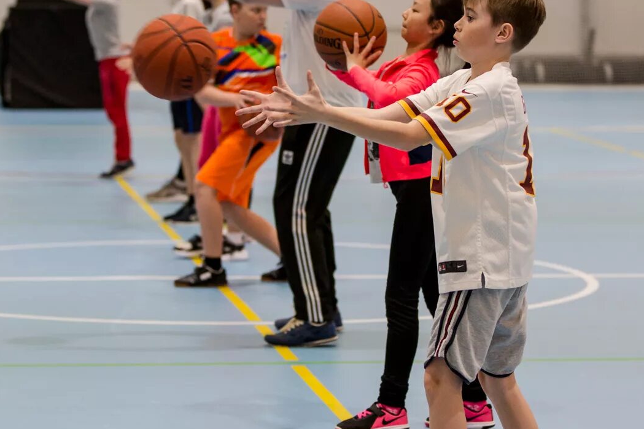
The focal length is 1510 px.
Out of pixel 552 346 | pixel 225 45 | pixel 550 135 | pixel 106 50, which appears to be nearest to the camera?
pixel 552 346

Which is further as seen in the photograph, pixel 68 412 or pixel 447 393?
pixel 68 412

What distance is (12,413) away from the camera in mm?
5768

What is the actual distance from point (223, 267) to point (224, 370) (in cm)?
220

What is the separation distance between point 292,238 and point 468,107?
2.84 m

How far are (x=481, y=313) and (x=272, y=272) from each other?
4.47 m

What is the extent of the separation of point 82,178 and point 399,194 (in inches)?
321

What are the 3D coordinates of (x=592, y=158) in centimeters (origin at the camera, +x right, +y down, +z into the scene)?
(274, -57, 1541)

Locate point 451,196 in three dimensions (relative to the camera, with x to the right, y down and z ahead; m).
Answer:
(0.38, -0.05, 4.40)

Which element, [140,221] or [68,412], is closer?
[68,412]

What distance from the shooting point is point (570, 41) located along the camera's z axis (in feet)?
86.5

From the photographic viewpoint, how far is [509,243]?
435 cm

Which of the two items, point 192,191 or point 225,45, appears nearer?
point 225,45

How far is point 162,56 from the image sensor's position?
673cm

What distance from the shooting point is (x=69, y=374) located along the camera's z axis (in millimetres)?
6413

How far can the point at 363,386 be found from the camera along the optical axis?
6.35m

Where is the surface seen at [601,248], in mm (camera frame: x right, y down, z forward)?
(1846, 222, 10044)

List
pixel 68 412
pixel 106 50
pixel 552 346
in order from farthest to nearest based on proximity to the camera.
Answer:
pixel 106 50 → pixel 552 346 → pixel 68 412

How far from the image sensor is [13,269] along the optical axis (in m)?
8.95

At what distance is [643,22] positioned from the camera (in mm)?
26501

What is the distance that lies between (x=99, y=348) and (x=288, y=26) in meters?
1.74

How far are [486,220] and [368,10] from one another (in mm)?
1817

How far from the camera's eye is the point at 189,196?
36.7 ft
